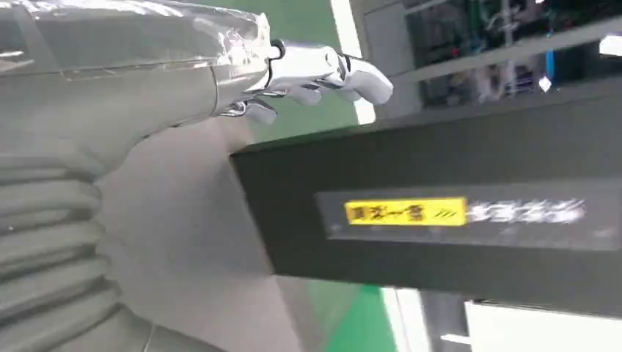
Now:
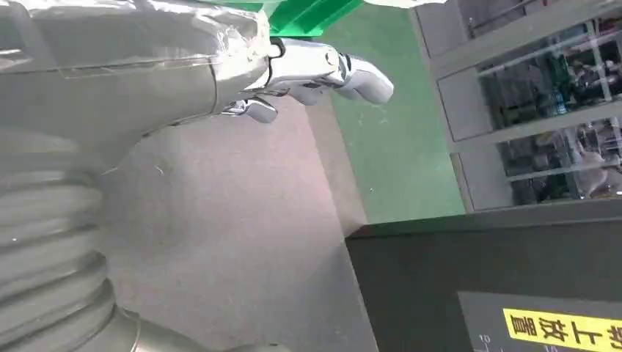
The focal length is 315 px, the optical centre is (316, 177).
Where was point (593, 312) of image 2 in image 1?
[400, 196]
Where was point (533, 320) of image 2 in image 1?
[363, 209]
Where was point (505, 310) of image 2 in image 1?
[346, 204]
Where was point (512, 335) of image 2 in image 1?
[350, 222]
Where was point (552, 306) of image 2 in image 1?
[375, 196]
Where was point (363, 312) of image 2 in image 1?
[248, 218]
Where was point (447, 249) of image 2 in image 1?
[306, 158]
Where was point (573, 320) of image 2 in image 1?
[387, 204]
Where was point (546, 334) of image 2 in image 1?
[372, 218]
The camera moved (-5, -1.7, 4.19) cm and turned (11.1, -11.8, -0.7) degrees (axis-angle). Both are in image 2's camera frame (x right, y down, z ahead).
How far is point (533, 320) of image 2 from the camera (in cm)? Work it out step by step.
Same point in image 1: (363, 209)
Lens distortion: small
Without the rotation = (363, 209) rotated by (-11.1, 11.8, 0.7) degrees = (435, 278)
Shift in x = 435 - 533 = -98 px
Pixels from centre = 435 - 316 = 119 px
Depth = (focal length * move right - pixels from centre * move ahead) / shift = (315 * (-5) - 119 * 4.19) / (-98) = (-1575 - 498.61) / (-98) = -2073.61 / (-98) = 21.2 cm
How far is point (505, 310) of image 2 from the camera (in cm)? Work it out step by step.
Same point in image 1: (346, 204)
Lens distortion: small
Without the rotation = (346, 204) rotated by (-11.1, 11.8, 0.7) degrees = (416, 271)
Shift in x = 416 - 505 = -89 px
Pixels from centre = 416 - 316 = 100 px
Depth = (focal length * move right - pixels from centre * move ahead) / shift = (315 * (-5) - 100 * 4.19) / (-89) = (-1575 - 419) / (-89) = -1994 / (-89) = 22.4 cm
